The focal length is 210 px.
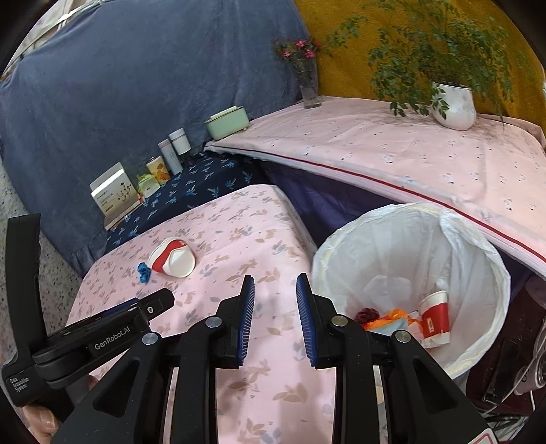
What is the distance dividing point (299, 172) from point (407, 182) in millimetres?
501

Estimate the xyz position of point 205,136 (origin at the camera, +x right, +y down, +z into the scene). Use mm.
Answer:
(-361, -487, 994)

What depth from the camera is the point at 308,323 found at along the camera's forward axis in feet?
0.27

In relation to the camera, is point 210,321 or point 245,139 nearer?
point 210,321

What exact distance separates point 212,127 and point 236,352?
3.165ft

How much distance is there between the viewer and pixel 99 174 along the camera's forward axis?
29.30 inches

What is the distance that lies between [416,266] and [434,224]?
0.331 ft

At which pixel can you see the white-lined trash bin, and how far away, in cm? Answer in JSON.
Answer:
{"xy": [406, 239], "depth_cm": 29.8}

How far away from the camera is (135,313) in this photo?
10.1cm

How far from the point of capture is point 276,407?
14.9 centimetres

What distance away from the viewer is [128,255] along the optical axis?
45.0 centimetres

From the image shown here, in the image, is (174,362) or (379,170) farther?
(379,170)

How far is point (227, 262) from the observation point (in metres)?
0.33

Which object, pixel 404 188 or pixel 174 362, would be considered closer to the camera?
pixel 174 362

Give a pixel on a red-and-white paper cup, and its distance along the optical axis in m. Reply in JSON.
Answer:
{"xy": [435, 316], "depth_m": 0.244}

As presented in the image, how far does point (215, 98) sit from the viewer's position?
0.91 metres

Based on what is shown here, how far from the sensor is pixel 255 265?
0.991 feet

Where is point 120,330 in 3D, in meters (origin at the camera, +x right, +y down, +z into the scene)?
(-0.089, 0.058, 0.088)

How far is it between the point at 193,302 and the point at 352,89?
1164 mm
